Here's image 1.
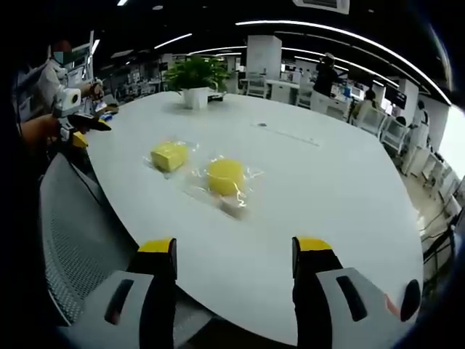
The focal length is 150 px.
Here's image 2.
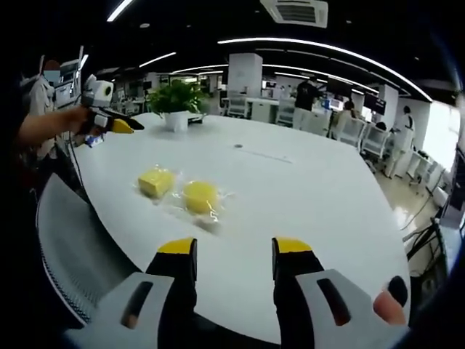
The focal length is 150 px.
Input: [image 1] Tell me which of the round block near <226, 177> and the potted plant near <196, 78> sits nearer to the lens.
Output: the round block
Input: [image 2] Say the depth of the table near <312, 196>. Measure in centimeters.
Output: around 39.7 cm
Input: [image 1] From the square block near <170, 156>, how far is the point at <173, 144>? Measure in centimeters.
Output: around 6.4 cm
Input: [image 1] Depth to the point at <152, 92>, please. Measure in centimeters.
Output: around 454.0 cm
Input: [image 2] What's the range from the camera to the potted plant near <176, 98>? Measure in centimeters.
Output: around 73.9 cm
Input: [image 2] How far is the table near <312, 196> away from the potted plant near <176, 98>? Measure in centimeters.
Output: around 79.7 cm
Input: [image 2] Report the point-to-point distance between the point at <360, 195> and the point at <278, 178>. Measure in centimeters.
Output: around 31.5 cm
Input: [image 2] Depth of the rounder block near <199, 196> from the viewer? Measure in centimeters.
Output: around 33.1 cm
